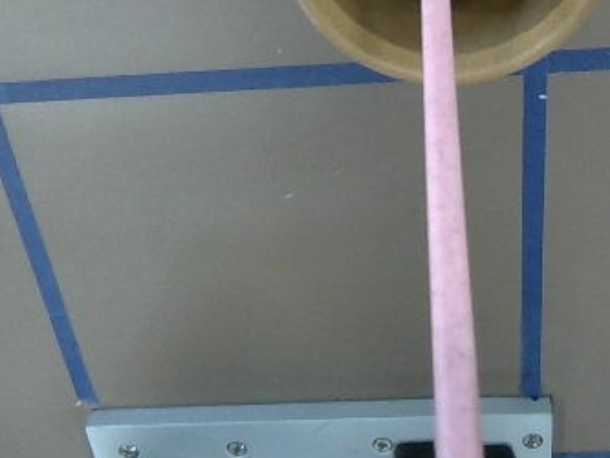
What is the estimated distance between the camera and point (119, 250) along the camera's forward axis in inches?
16.63

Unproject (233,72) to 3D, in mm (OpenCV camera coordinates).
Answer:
(-30, -66, 363)

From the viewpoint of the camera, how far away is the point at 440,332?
15.7cm

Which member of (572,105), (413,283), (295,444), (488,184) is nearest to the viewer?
(572,105)

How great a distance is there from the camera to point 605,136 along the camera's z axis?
0.358m

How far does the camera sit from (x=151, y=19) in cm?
35.5

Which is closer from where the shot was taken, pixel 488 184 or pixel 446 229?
pixel 446 229

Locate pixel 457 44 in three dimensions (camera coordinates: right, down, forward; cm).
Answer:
(4.3, -5.2, 23.5)

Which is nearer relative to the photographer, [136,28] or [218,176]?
[136,28]

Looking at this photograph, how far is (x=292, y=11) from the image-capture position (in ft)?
1.132

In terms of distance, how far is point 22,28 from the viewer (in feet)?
1.197

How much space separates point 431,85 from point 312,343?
276 millimetres

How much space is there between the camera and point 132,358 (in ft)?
1.514

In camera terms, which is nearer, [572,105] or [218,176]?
[572,105]

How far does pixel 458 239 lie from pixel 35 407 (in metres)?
0.380

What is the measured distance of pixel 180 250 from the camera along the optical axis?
0.418 m

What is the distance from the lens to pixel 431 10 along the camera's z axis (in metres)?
0.189

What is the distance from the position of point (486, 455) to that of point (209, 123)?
10.03 inches

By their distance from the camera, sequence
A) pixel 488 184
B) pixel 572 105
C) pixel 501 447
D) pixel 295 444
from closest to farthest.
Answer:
pixel 501 447 → pixel 572 105 → pixel 488 184 → pixel 295 444

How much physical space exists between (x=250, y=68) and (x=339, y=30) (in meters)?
0.144

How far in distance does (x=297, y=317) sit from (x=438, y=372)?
0.286 metres

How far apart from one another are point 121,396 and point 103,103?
17.6cm

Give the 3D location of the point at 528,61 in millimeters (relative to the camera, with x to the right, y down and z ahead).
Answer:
(58, -44, 217)
